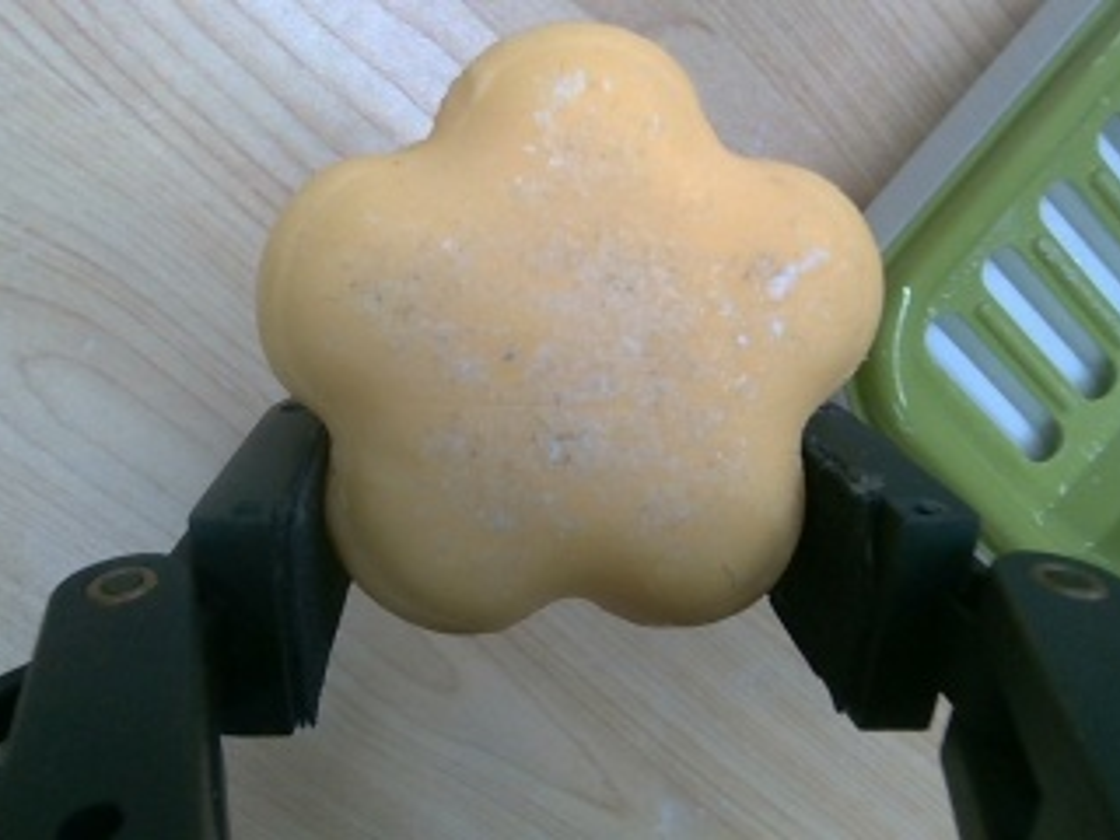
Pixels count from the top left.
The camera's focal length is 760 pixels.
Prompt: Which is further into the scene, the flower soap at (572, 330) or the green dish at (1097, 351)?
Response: The green dish sits farther back.

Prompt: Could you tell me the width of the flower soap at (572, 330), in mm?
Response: Looks like 59 mm.

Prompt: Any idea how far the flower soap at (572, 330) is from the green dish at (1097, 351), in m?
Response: My estimate is 0.149 m.

